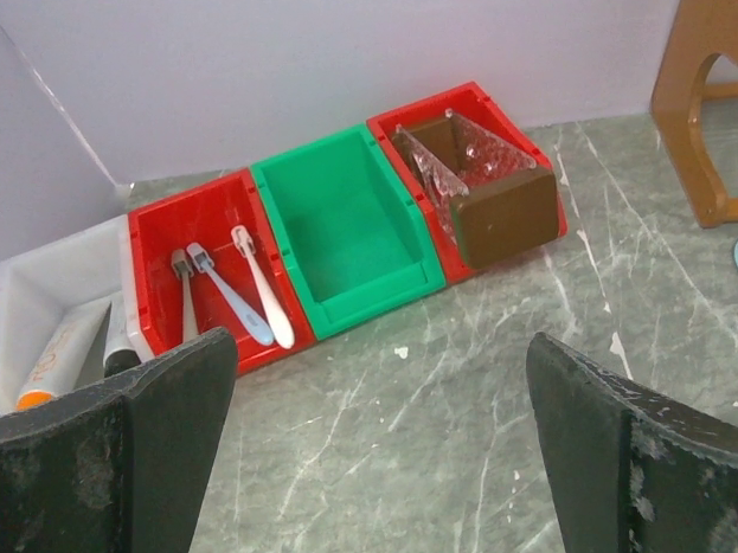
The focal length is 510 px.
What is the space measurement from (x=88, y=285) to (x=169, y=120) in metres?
0.207

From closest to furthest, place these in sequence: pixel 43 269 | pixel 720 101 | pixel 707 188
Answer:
pixel 707 188 → pixel 43 269 → pixel 720 101

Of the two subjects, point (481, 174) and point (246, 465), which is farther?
point (481, 174)

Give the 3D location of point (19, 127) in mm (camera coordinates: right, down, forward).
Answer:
(-345, -148, 524)

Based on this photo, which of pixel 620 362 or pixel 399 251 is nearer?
pixel 620 362

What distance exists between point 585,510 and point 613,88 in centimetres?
55.0

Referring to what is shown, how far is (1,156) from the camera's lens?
1.643ft

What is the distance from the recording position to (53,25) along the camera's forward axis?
51.3cm

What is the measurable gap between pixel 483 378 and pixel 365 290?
12.1cm

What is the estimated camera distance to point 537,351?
135mm

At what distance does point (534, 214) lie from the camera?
375 millimetres

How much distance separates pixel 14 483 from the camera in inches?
2.63

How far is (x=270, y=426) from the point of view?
1.383 ft

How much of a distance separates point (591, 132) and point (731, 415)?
0.327 m

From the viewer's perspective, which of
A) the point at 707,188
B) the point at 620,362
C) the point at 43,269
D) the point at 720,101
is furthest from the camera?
the point at 720,101

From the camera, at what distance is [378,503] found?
0.370 metres

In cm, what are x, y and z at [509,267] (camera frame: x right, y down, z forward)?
(13.1, -0.9, 46.8)

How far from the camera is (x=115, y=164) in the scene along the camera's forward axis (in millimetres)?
643

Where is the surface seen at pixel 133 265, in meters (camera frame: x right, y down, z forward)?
(-0.200, -0.009, 0.447)

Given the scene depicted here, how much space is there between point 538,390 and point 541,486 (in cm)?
26.4

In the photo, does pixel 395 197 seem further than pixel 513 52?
No

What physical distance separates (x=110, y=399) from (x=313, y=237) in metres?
0.441

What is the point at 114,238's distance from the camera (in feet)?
1.605
